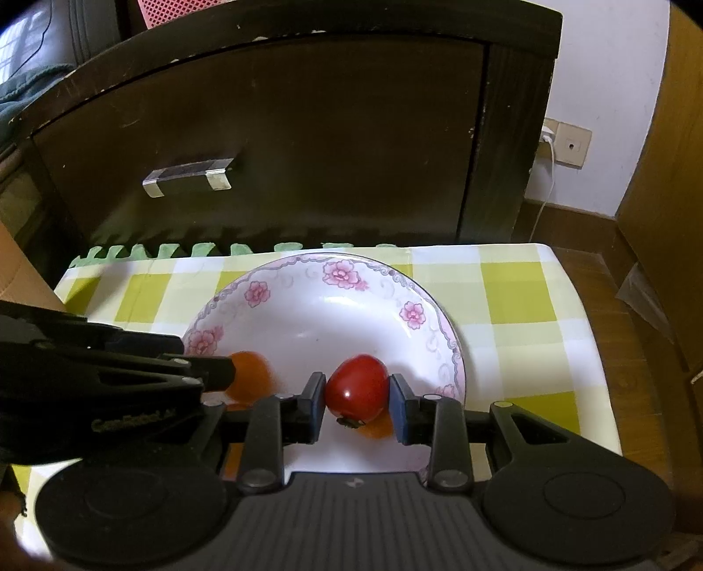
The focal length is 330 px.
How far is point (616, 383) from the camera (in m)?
0.459
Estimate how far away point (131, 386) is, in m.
0.077
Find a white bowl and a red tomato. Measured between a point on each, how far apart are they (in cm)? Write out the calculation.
White bowl: at (347, 270), depth ~ 23.0 cm
Red tomato: at (358, 387), depth ~ 13.2 cm
Offset across the image ~ 5.8 cm
Depth offset = 23.0 - 13.2 = 9.8 cm
Straight-line distance = sqrt(offset across the image**2 + depth offset**2) = sqrt(5.8**2 + 9.8**2) = 11.4 cm
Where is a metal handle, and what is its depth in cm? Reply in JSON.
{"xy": [189, 176], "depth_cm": 22.4}
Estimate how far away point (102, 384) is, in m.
0.068
